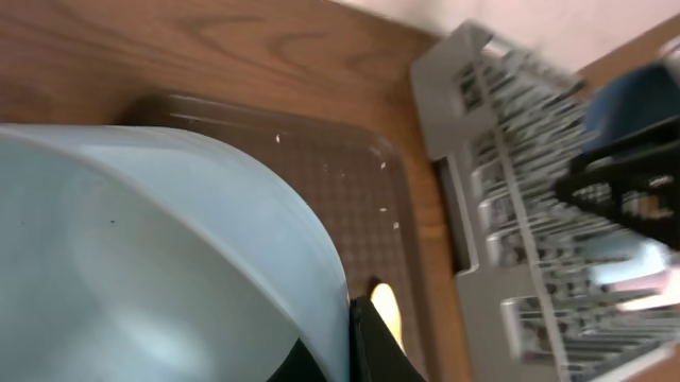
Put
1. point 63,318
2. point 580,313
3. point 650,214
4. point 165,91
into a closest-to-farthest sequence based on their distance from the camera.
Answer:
1. point 63,318
2. point 650,214
3. point 165,91
4. point 580,313

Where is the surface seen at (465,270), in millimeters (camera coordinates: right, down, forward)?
(149, 95, 416)

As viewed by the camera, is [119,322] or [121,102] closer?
[119,322]

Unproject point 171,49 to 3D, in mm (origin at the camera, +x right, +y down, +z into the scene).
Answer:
(-162, -136, 325)

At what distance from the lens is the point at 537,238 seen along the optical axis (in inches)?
20.37

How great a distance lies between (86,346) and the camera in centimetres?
11.3

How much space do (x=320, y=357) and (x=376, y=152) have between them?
14.60 inches

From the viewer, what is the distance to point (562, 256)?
1.766ft

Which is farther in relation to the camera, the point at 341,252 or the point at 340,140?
the point at 340,140

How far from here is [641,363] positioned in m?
0.45

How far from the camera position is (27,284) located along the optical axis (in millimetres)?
101

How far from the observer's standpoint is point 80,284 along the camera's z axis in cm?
11.1

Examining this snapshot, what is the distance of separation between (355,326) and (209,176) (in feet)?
0.15

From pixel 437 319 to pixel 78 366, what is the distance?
345 mm

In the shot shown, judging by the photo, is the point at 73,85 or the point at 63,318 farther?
the point at 73,85

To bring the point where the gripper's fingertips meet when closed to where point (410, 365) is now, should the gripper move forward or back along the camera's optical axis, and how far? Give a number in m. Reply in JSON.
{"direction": "back", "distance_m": 0.036}

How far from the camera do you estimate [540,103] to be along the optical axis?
1.671 feet

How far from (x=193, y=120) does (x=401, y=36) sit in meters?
0.36

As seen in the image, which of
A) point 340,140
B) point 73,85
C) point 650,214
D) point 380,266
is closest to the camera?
point 650,214

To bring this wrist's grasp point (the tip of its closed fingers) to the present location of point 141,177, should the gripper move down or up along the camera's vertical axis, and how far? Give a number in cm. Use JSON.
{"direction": "up", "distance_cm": 3.6}

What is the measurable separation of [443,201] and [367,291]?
7.09 inches

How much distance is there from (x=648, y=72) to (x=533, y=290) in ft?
1.53

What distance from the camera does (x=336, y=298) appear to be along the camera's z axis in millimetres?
86

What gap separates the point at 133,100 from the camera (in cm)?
29.0

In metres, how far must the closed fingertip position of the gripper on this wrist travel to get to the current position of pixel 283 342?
0.03

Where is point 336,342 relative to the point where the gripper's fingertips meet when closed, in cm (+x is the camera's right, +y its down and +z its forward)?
(0.0, -0.2, -2.3)

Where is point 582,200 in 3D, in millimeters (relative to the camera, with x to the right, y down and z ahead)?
(175, 6, 248)
